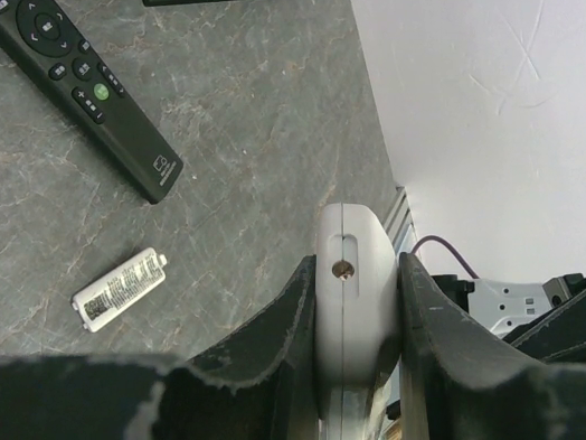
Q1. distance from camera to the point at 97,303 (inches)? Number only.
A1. 11.3

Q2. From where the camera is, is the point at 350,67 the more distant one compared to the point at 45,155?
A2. Yes.

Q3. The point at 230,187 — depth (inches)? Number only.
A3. 16.0

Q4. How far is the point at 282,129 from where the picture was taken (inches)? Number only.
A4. 19.2

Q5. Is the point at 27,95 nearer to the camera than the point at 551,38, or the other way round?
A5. point at 27,95

